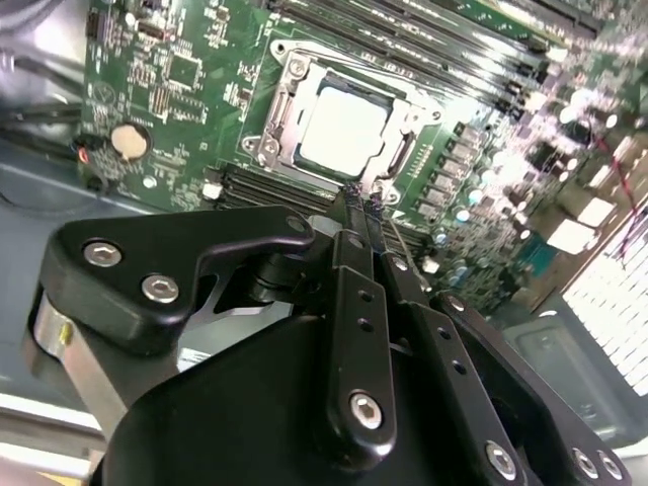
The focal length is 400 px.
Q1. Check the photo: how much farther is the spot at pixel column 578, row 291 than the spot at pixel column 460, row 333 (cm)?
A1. Roughly 13.2 cm.

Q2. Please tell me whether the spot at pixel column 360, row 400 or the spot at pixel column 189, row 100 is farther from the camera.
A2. The spot at pixel column 189, row 100.

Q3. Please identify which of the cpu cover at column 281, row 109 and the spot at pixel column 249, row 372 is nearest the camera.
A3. The spot at pixel column 249, row 372.

